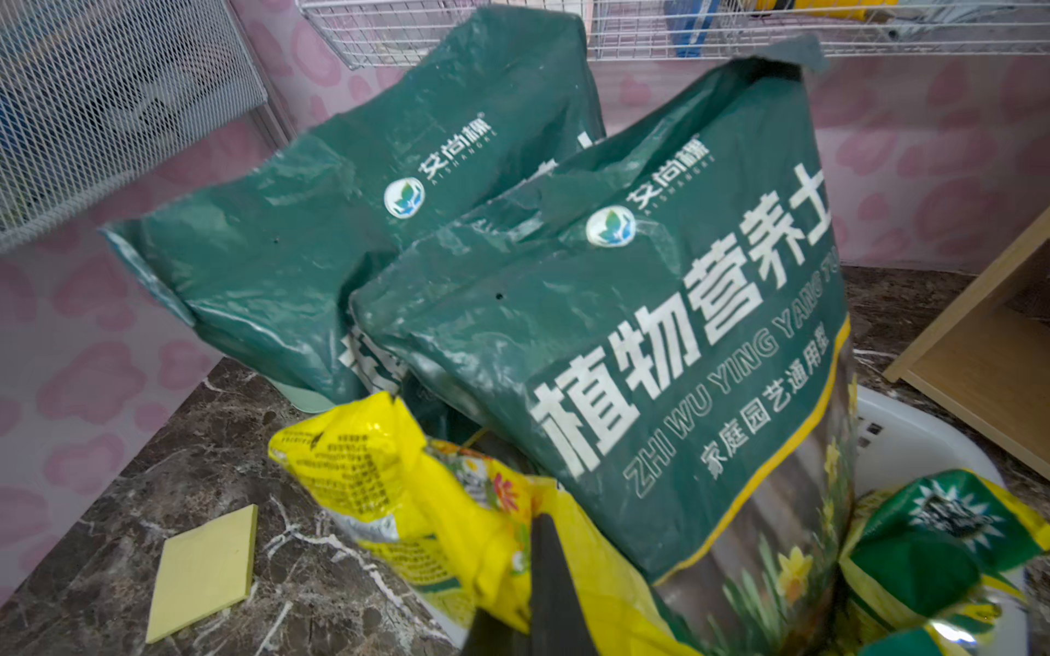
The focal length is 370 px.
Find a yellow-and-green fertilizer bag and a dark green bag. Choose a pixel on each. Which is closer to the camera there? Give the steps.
Yellow-and-green fertilizer bag: at (938, 536), depth ≈ 15.7 cm
Dark green bag: at (621, 312), depth ≈ 13.3 cm
Compare the depths: 13.3 < 15.7
Answer: dark green bag
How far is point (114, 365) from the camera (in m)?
0.427
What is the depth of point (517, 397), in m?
0.121
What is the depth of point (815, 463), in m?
0.161
